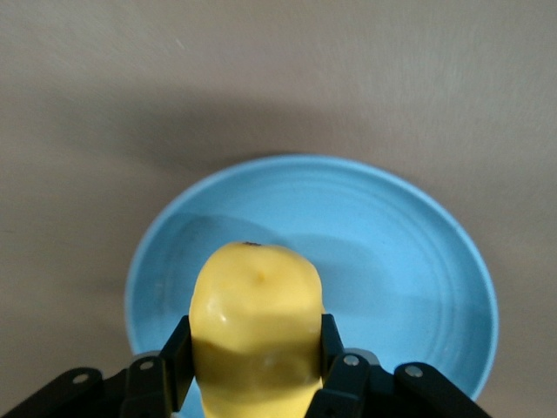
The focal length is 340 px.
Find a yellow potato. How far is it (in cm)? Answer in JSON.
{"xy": [256, 309], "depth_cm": 13.5}
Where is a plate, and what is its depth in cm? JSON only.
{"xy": [409, 293], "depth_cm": 18.3}
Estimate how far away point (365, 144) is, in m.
0.172
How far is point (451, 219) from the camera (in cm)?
16.7
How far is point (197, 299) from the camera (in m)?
0.142
